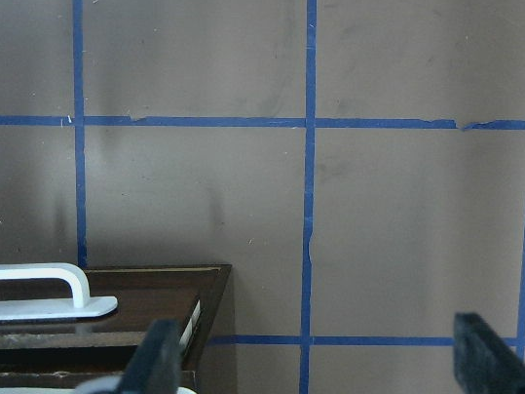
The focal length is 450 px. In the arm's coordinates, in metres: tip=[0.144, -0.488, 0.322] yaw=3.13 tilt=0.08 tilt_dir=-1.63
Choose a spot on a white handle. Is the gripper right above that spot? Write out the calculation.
White handle: pixel (64, 271)
Going straight down, the gripper lands at: (292, 208)
Offset right in the picture ≈ -0.186 m
Offset up in the picture ≈ -0.030 m
Picture right, in the arm's axes = (cos(yaw), sin(yaw)) = (cos(3.13), sin(3.13)) = (-1.000, 0.012)
Picture up, in the arm's axes = (-sin(yaw), cos(yaw)) = (-0.012, -1.000)
Move = offset right × picture right + offset up × picture up = -0.186 × (-1.000, 0.012) + (-0.030) × (-0.012, -1.000) = (0.186, 0.028) m
Target = tip + move = (0.144, -0.488) + (0.186, 0.028) = (0.330, -0.460) m
Distance to move = √(0.186² + 0.028²) = 0.188 m
Lined up (within 0.02 m)? 0.188 ≥ 0.02, so no
